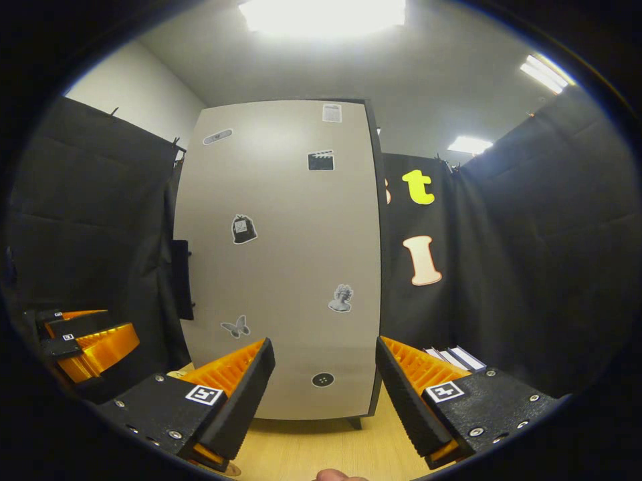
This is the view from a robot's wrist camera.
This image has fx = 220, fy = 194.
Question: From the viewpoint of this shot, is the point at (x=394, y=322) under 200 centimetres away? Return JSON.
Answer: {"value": true}

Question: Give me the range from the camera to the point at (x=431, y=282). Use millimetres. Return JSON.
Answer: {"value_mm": 1050}

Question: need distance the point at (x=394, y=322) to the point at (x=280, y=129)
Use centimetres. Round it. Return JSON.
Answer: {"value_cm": 113}

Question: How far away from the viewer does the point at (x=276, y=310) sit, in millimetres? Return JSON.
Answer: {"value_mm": 336}

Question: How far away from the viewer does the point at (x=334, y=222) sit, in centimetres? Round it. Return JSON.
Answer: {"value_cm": 36}

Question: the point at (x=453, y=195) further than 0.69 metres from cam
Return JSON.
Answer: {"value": true}

